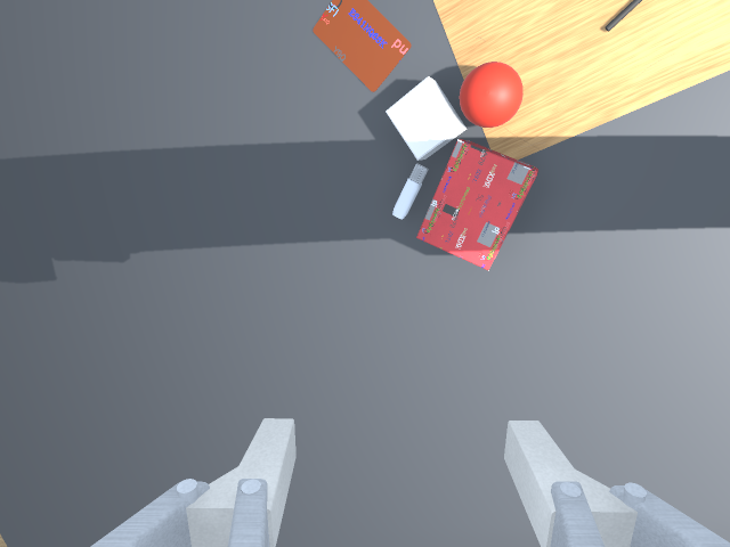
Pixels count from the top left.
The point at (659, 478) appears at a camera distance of 434 mm.
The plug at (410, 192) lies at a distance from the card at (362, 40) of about 147 mm.
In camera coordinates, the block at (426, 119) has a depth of 388 mm.
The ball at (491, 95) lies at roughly 351 mm from the camera.
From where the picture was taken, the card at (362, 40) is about 421 mm away.
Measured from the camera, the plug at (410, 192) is 429 mm away.
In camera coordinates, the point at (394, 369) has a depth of 501 mm.
